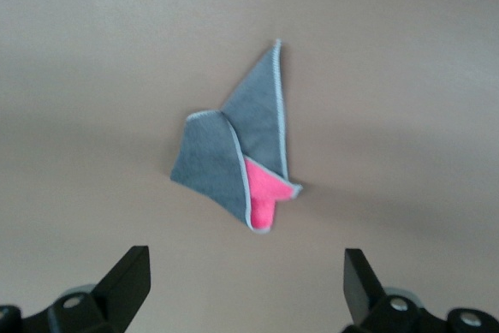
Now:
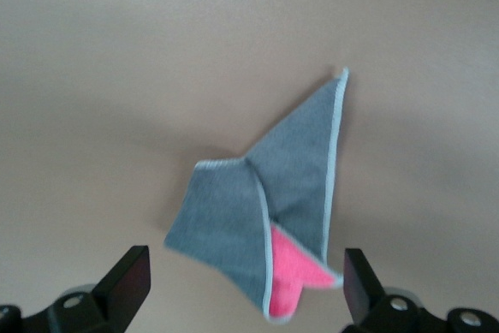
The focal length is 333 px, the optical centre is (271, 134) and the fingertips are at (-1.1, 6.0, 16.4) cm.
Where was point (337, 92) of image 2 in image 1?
[274, 55]
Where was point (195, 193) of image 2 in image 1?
[187, 137]
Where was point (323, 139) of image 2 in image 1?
[271, 91]
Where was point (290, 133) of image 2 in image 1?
[248, 89]
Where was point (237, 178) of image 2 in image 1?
[215, 122]
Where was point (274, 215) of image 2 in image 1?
[245, 151]
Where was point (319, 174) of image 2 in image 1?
[272, 116]
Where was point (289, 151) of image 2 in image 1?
[250, 102]
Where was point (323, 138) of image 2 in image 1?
[271, 89]
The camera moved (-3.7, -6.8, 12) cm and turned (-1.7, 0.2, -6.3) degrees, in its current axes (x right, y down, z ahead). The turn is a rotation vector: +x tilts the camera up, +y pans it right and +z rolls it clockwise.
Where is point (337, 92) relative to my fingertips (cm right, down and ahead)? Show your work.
Same point in image 1: (274, 55)
Lens distortion: small
Corrected for the turn = (274, 55) rotated by (1.7, -0.2, 6.3) degrees = (282, 45)
Shift in x = 282 - 337 = -55 px
Pixels from centre = 282 - 271 = 11 px
Depth = (focal length × move right - pixels from centre × move ahead) / shift = (333 × (-3.7) - 11 × 12) / (-55) = (-1232.1 - 132) / (-55) = -1364.1 / (-55) = 24.8 cm
Right of the camera = (x - centre x) × depth / focal length = (337 - 271) × 24.8 / 333 = 4.9 cm
Down from the camera = (y - centre y) × depth / focal length = (92 - 134) × 24.8 / 333 = -3.1 cm
From the fingertips = (right, down, depth) - fingertips = (4.9, -3.1, 24.8) - (-1.1, 6.0, 16.4) = (6.0, -9.1, 8.4) cm
Between the fingers? no
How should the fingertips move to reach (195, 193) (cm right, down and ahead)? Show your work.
Same point in image 1: (187, 137)
Lens distortion: small
Corrected for the turn = (187, 137) rotated by (1.7, -0.2, 6.3) degrees = (186, 118)
Shift in y = 118 - 193 = -75 px
Pixels from centre = 118 - 134 = -16 px
Depth = (focal length × move down - pixels from centre × move ahead) / shift = (333 × (-6.8) - (-16) × 12) / (-75) = (-2264.4 - (-192)) / (-75) = -2072.4 / (-75) = 27.6 cm
Right of the camera = (x - centre x) × depth / focal length = (195 - 271) × 27.6 / 333 = -6.3 cm
Down from the camera = (y - centre y) × depth / focal length = (193 - 134) × 27.6 / 333 = 4.9 cm
From the fingertips = (right, down, depth) - fingertips = (-6.3, 4.9, 27.6) - (-1.1, 6.0, 16.4) = (-5.2, -1.1, 11.2) cm
Between the fingers? no
